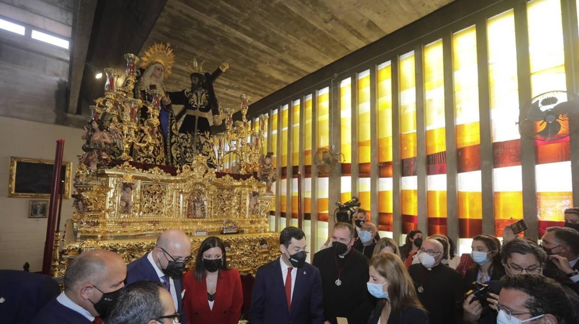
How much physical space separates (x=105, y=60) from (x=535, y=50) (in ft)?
38.3

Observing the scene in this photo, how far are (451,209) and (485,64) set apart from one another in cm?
334

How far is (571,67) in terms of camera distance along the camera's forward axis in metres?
5.55

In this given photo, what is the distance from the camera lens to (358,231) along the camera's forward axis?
505 centimetres

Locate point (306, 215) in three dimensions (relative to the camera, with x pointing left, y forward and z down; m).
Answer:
(-0.64, 11.34, 2.02)

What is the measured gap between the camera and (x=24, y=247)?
1045 cm

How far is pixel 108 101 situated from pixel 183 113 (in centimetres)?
237

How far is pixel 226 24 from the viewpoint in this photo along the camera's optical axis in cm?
814

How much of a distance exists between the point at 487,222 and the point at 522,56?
3.49 meters

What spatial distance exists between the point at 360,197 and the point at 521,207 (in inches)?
165

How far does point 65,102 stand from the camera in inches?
462

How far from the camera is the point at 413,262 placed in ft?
13.5

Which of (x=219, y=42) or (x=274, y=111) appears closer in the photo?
(x=219, y=42)

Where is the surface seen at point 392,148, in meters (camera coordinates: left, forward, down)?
(-2.89, 8.45, -0.39)

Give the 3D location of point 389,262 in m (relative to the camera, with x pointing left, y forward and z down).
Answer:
(-0.78, 2.34, 0.78)

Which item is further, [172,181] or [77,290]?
[172,181]

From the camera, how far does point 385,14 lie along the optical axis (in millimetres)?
7820

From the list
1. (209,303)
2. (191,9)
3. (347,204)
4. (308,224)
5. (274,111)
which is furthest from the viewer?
(274,111)

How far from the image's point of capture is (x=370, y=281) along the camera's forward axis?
2.37 m

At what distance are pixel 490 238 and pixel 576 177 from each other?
3411mm

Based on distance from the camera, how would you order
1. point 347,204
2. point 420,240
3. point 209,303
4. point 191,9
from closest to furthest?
1. point 209,303
2. point 420,240
3. point 347,204
4. point 191,9

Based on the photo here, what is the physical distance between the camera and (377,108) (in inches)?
354

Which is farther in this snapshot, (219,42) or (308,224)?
(308,224)
